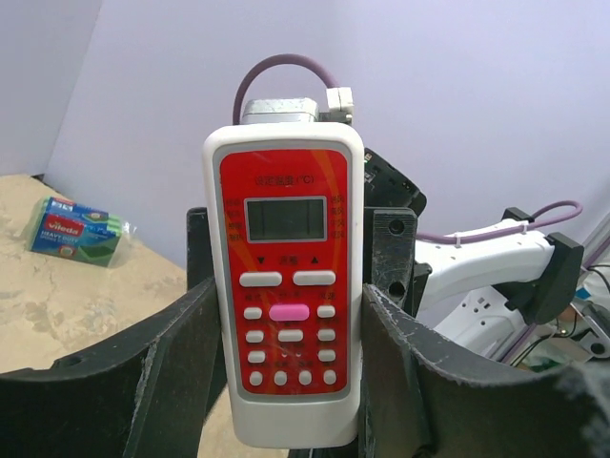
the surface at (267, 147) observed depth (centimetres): 11.8
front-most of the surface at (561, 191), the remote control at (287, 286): remote control at (287, 286)
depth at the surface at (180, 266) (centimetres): 81.9
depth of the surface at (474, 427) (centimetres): 5.1
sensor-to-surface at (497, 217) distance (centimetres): 69.6
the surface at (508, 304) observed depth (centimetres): 45.6
